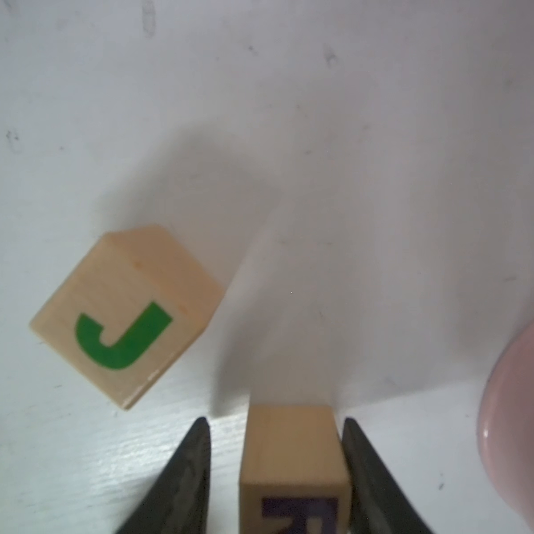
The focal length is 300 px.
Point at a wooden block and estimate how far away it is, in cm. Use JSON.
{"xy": [133, 306], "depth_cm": 6.7}
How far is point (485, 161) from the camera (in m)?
0.090
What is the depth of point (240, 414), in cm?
10.5
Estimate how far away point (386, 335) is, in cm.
10.0
